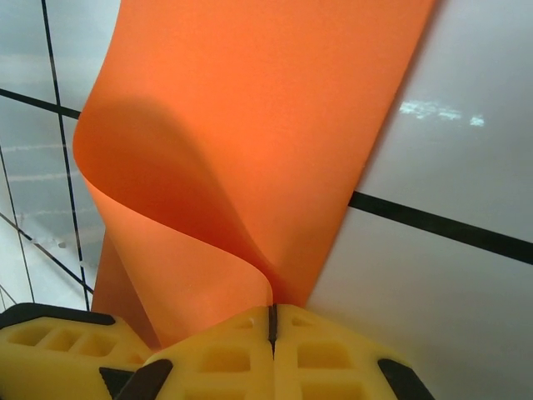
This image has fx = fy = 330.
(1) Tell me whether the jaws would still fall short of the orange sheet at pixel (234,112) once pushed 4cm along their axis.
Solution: No.
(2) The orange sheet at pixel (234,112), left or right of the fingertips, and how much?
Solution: 1.0cm left.
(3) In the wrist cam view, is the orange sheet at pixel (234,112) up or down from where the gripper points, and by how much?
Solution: Looks like 5.5cm up.
